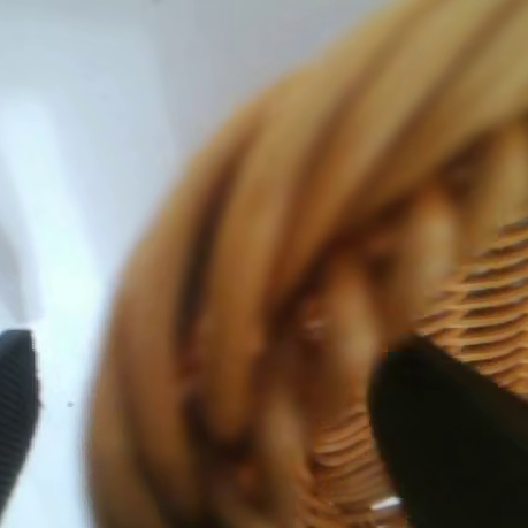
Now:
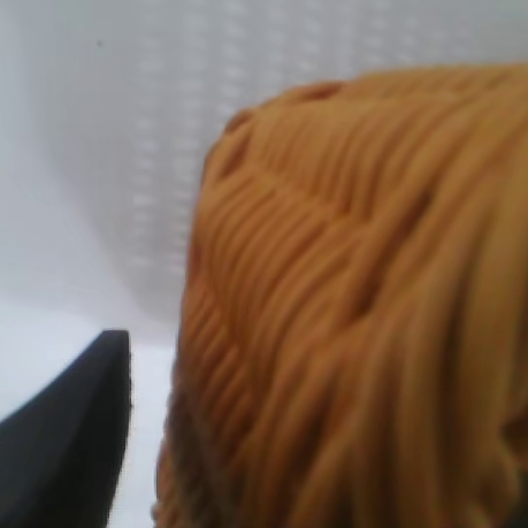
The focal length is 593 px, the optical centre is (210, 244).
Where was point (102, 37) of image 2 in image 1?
out of view
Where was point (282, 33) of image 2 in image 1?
out of view
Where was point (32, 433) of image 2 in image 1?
on the gripper
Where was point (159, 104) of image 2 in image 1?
out of view
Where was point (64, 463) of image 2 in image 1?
on the gripper
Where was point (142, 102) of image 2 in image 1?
out of view
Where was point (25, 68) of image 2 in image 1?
out of view
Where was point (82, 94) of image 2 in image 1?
out of view
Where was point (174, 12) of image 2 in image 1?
out of view
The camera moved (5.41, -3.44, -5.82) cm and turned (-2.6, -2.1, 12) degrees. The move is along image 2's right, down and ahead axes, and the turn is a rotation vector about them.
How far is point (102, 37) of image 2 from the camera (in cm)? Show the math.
Same point in image 1: out of view, so can't triangulate
Depth ≈ 16.3 cm
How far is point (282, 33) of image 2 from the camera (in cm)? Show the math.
Same point in image 1: out of view, so can't triangulate
Depth ≈ 17.6 cm
